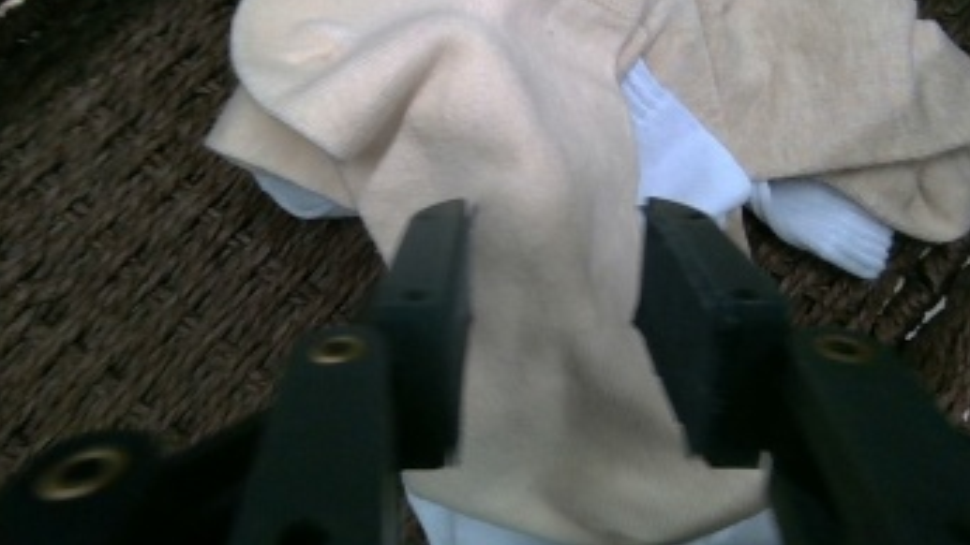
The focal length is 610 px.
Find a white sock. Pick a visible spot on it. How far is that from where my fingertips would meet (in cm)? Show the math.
Where the fingertips would meet: at (550, 251), depth ≈ 11.4 cm
White sock: at (819, 220), depth ≈ 17.9 cm
Forward = object depth − fingertip depth = 17.9 − 11.4 = 6.5 cm
Right of the fingertips ≈ 8.5 cm
Down from the fingertips ≈ -0.5 cm
Distance = √(forward² + right² + down²) = √(6.5² + 8.5² + (-0.5)²) = 10.7 cm
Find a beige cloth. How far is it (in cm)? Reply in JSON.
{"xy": [454, 9], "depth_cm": 11.3}
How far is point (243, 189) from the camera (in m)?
0.17
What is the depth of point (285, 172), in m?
0.13
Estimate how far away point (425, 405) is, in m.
0.07
